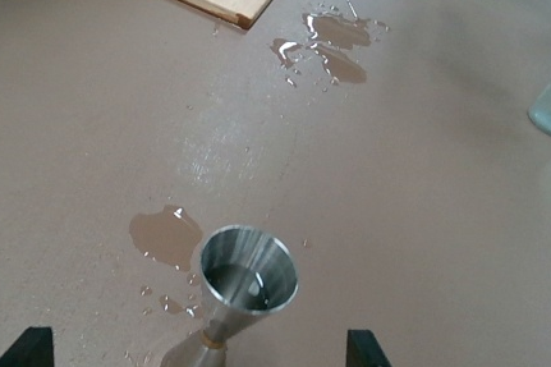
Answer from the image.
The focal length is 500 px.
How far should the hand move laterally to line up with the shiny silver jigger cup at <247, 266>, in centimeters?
right by 1.7 cm
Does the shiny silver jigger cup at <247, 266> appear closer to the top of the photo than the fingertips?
yes
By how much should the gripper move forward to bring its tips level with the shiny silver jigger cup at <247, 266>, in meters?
around 0.082 m
